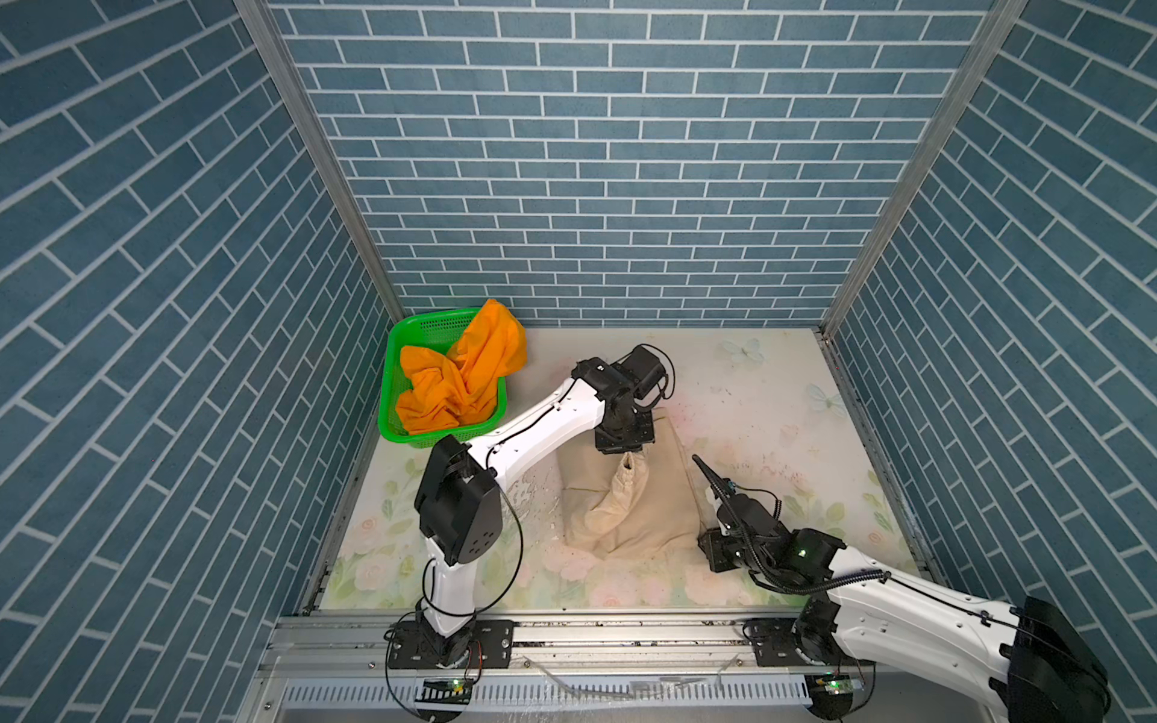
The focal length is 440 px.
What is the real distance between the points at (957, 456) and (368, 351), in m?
1.291
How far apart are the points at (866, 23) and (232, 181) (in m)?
1.064
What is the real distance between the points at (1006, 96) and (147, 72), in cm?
126.0
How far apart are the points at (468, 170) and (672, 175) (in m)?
0.433
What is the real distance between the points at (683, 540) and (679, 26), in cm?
90.6
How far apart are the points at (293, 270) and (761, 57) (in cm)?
93.3
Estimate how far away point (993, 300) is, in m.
0.753
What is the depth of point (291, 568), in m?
0.814
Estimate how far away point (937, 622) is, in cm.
48.1
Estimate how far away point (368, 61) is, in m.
0.792
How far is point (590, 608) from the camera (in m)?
0.801
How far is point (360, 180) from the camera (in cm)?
95.7
